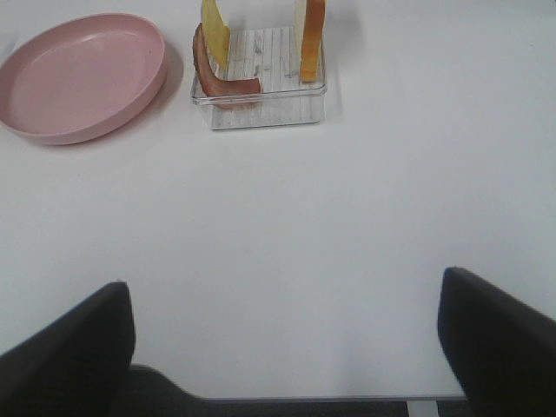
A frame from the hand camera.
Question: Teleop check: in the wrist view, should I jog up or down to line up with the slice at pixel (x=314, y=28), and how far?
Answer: up 7.1 centimetres

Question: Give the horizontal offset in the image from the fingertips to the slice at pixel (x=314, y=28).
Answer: right 4.2 centimetres

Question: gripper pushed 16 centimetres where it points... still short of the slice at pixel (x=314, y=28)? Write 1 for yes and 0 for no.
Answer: 1

